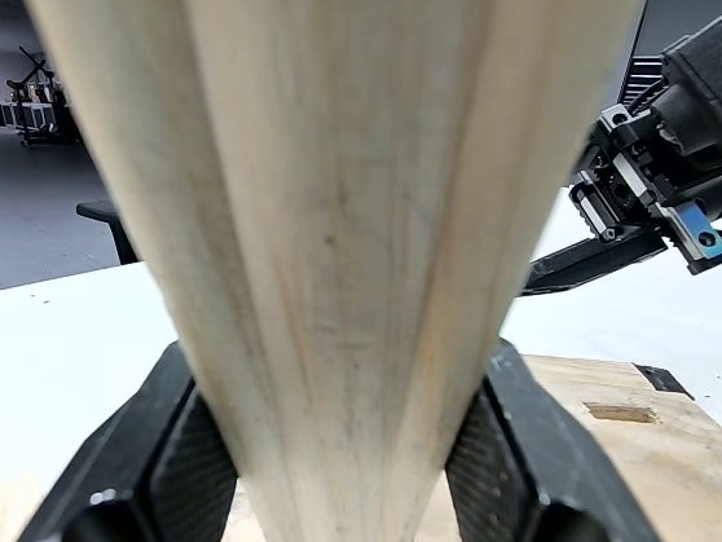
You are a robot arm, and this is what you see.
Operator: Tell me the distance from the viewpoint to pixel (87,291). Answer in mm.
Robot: I'd estimate 357 millimetres.
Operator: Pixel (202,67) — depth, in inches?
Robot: That's 1.6 inches.
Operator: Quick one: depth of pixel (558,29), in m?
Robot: Estimated at 0.041 metres.
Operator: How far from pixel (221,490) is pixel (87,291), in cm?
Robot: The distance is about 37.1 centimetres.
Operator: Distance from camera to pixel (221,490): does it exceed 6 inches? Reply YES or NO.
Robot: NO
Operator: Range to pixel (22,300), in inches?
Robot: Close to 13.0 inches.
